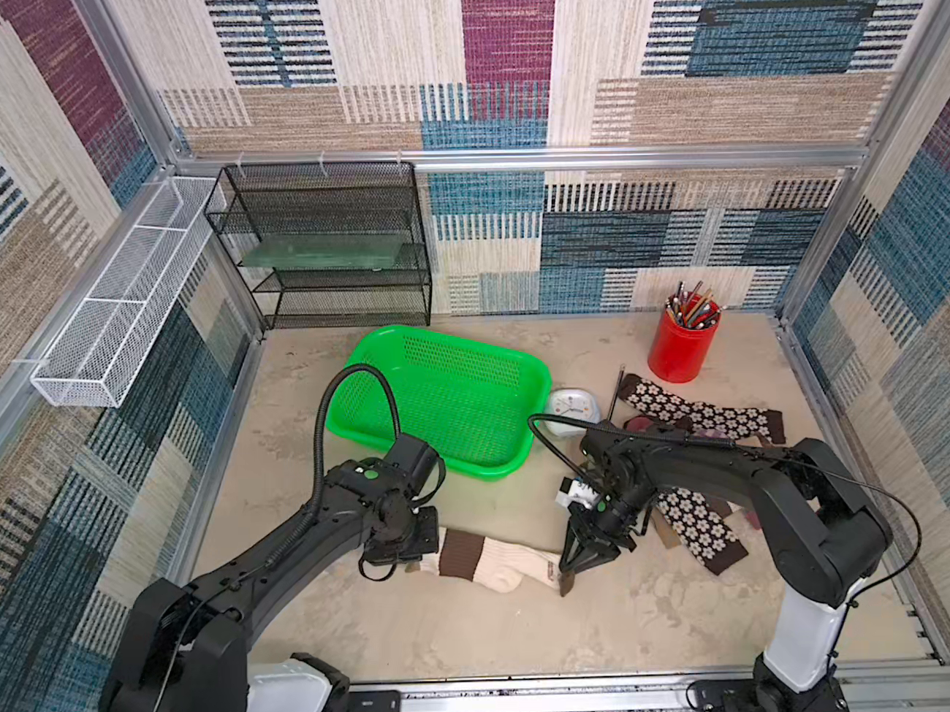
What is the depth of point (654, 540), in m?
0.92
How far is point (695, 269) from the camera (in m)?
1.19
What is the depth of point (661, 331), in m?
1.07
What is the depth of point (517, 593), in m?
0.86
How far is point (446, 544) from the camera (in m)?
0.86
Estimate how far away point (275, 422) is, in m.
1.07
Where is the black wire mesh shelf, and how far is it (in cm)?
(321, 253), 96.4 cm
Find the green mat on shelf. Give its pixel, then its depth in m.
(358, 255), 0.944 m
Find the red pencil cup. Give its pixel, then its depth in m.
(683, 340), 1.043 m
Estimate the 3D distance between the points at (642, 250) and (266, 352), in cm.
82.4
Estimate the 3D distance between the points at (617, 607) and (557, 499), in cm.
18.3
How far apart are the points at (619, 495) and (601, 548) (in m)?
0.08
